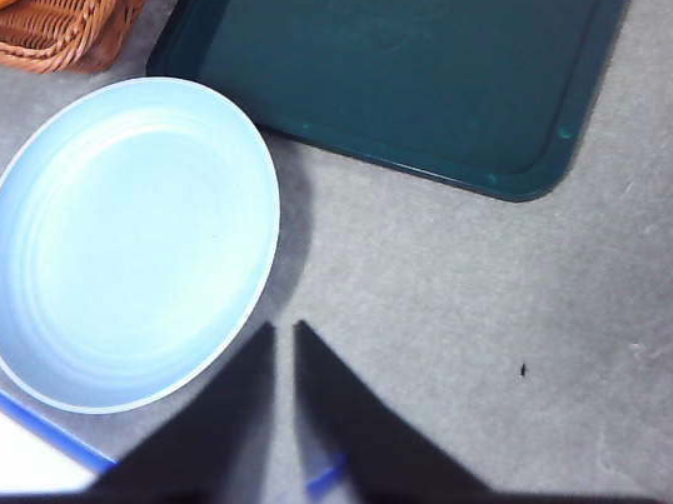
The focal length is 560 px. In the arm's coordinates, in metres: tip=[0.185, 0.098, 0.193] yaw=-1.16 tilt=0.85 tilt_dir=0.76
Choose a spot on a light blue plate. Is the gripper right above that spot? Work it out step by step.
Light blue plate: pixel (129, 234)
Where the gripper would land: (408, 401)
Offset right in the picture: about -0.162 m
Offset up in the picture: about 0.099 m
Picture right, in the arm's axes = (cos(yaw), sin(yaw)) = (cos(-1.16), sin(-1.16)) = (0.399, -0.917)
Picture up, in the arm's axes = (-sin(yaw), cos(yaw)) = (0.917, 0.399)
Move = offset right * picture right + offset up * picture up = -0.162 * (0.399, -0.917) + 0.099 * (0.917, 0.399) = (0.026, 0.188) m
Target = tip + move = (0.185, 0.098) + (0.026, 0.188) = (0.211, 0.286) m
Distance to move = sqrt(0.026^2 + 0.188^2) = 0.190 m
Lined up (within 0.02 m)? 0.190 >= 0.02, so no
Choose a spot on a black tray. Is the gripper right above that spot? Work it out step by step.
Black tray: pixel (432, 46)
Where the gripper would land: (408, 401)
Offset right in the picture: about 0.031 m
Offset up in the picture: about 0.191 m
Picture right, in the arm's axes = (cos(yaw), sin(yaw)) = (cos(-1.16), sin(-1.16)) = (0.399, -0.917)
Picture up, in the arm's axes = (-sin(yaw), cos(yaw)) = (0.917, 0.399)
Move = offset right * picture right + offset up * picture up = 0.031 * (0.399, -0.917) + 0.191 * (0.917, 0.399) = (0.188, 0.048) m
Target = tip + move = (0.185, 0.098) + (0.188, 0.048) = (0.373, 0.146) m
Distance to move = sqrt(0.188^2 + 0.048^2) = 0.194 m
Lined up (within 0.02 m)? 0.194 >= 0.02, so no
